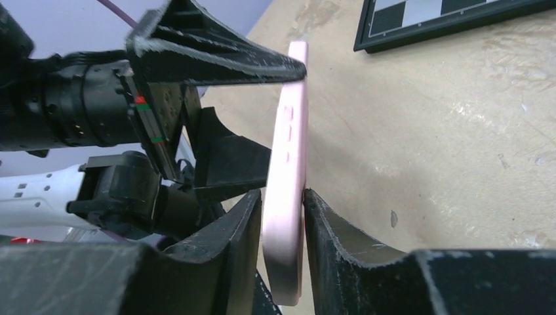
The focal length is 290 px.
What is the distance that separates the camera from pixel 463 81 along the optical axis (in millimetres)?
248

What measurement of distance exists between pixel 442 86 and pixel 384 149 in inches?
3.02

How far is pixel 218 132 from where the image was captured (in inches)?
9.19

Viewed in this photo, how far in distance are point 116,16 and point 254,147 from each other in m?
0.43

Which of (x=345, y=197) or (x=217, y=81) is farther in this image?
(x=345, y=197)

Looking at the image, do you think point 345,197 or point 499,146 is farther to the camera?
point 345,197

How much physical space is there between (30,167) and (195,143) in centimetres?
50.2

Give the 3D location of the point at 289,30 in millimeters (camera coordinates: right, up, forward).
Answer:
(10, 208, 451)

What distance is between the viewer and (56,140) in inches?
7.17

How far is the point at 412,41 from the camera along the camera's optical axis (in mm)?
290

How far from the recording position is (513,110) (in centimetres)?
21.6

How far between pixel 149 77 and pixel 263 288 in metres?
0.24

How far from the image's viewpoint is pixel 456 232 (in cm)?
21.0

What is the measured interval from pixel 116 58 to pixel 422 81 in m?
0.26

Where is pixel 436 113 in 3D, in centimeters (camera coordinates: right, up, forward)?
(13.7, 4.2, 25.2)

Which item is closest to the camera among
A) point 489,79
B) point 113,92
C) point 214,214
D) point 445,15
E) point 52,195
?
point 113,92

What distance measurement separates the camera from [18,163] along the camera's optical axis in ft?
1.68

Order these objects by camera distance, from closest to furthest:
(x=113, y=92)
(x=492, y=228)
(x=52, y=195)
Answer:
(x=113, y=92), (x=492, y=228), (x=52, y=195)

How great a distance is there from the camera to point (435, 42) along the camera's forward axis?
0.920 feet

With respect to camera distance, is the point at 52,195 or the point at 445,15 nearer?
the point at 445,15

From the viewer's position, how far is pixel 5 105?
170 mm

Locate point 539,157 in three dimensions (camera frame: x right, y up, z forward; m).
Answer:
(0.178, 0.003, 0.195)

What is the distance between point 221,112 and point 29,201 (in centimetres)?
27.9
